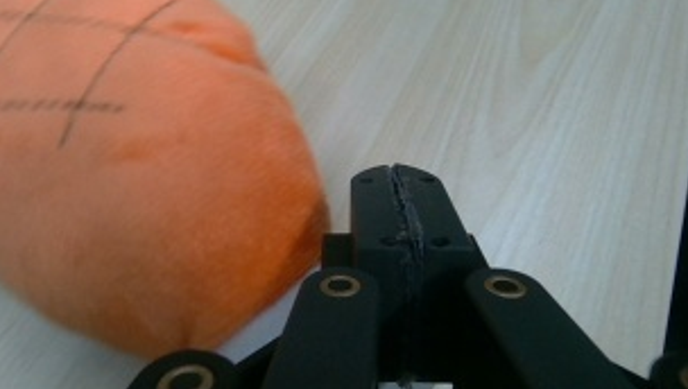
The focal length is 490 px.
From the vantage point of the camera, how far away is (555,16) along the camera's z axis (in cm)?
19.2

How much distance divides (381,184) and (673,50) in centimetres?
16.6

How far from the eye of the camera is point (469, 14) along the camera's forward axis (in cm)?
18.4

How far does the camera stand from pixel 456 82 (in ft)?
0.563

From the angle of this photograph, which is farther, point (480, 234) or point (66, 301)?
point (480, 234)

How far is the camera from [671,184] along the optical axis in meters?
0.173

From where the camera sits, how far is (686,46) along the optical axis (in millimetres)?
200

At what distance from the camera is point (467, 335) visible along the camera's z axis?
7.4cm

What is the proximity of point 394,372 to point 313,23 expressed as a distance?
0.126 m

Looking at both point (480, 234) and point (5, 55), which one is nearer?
point (5, 55)

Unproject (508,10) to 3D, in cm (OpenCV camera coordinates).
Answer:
(6.4, -7.2, 18.9)

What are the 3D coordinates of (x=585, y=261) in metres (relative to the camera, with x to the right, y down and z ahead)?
(0.077, 0.021, 0.156)

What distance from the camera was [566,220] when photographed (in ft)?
0.525

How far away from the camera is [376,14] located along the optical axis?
0.176 metres

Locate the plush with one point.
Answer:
[96, 154]

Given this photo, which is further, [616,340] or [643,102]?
[643,102]

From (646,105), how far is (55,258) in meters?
0.201
